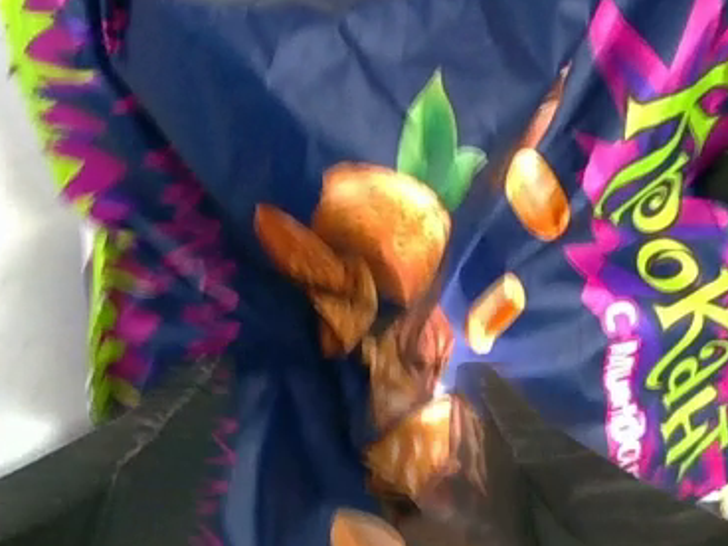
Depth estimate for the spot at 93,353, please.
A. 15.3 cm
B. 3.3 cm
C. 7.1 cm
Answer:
A
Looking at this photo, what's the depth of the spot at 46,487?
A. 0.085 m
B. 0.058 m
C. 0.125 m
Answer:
A
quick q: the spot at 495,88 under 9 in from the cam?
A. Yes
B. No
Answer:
A
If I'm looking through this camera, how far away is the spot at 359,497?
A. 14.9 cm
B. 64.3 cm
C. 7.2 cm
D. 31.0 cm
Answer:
A
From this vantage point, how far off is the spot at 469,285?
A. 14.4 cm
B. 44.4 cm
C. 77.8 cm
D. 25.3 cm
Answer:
A
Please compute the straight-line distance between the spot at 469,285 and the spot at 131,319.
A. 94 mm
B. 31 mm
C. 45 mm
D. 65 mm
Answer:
D
